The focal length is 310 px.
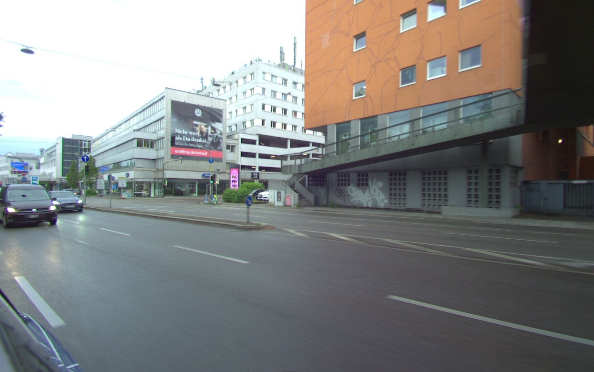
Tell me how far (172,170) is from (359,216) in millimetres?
42993

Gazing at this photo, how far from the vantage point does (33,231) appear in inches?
464

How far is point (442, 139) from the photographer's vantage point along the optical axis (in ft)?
57.2

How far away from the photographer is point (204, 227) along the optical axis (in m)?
12.2

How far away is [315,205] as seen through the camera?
28.7 meters

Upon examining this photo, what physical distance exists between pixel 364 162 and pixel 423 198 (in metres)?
4.76

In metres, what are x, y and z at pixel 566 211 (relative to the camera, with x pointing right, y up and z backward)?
(16.17, -1.54, -18.22)

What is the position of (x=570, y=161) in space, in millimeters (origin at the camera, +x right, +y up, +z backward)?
(24775, 2067, -27463)

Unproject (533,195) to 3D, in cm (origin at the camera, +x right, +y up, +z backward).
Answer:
(1516, -66, -1938)

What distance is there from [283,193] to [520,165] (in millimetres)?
17769

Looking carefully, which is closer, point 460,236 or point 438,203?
point 460,236

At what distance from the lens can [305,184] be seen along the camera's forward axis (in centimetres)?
3169

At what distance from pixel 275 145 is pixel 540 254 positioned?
71827 millimetres

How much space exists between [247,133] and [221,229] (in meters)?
58.6

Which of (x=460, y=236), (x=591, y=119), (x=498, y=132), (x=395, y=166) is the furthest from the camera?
(x=395, y=166)

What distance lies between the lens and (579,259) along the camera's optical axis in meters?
6.02

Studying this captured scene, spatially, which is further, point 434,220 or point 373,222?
point 434,220

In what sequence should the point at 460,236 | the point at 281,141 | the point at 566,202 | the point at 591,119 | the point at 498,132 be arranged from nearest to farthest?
1. the point at 460,236
2. the point at 591,119
3. the point at 498,132
4. the point at 566,202
5. the point at 281,141

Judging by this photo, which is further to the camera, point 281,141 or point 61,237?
point 281,141

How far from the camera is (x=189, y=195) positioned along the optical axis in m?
60.4

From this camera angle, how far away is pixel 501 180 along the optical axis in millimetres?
18219

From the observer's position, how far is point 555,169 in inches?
1051

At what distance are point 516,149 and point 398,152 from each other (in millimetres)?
6973
